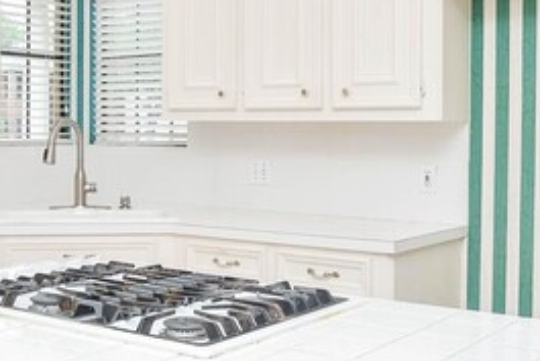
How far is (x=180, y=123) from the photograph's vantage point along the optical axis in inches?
173

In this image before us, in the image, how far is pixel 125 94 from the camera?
460 cm

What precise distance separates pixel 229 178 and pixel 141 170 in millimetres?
586

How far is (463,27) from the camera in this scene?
337cm

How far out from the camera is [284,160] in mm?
3964

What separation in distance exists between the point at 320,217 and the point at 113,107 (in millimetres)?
1491

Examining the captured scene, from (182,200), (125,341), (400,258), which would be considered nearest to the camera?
(125,341)

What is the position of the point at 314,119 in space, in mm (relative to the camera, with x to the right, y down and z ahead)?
(178, -247, 3510)

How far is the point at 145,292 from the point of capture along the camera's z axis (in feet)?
6.21

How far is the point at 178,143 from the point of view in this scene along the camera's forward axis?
4.36 metres

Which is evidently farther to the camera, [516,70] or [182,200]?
[182,200]

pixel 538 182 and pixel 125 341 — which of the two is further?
pixel 538 182

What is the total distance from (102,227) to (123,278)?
151 cm

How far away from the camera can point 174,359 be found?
1455 millimetres

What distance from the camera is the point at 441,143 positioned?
3.51m

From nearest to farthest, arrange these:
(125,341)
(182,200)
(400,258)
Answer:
(125,341)
(400,258)
(182,200)

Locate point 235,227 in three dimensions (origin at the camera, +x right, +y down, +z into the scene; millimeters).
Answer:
(-136, 179, 3382)

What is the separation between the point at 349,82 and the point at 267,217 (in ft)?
2.28

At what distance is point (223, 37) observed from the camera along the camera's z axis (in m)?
3.73

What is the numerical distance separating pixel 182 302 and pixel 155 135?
2.73m

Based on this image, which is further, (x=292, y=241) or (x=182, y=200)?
(x=182, y=200)

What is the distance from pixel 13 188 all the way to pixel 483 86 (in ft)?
7.79

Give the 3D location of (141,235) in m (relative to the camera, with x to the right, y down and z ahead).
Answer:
(-0.53, 0.22, 3.58)
